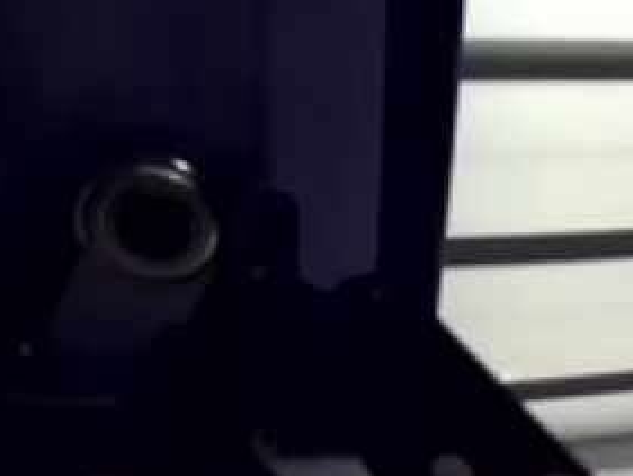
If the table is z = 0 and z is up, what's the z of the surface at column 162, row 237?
0.017 m
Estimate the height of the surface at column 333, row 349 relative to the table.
0.070 m
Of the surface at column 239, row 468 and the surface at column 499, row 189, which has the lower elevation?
The surface at column 499, row 189
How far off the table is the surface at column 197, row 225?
0.017 m
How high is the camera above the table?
0.163 m
